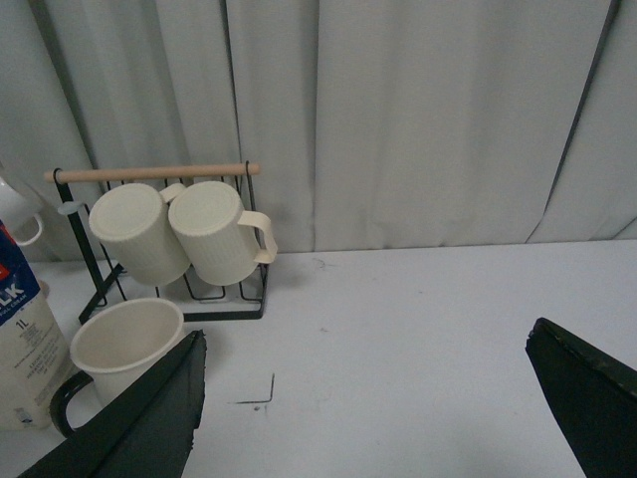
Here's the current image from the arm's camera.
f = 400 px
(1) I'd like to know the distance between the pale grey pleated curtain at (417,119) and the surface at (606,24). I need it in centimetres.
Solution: 22.5cm
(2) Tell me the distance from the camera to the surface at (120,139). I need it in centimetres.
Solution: 48.6cm
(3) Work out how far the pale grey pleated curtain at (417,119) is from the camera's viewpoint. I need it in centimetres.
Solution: 49.7cm
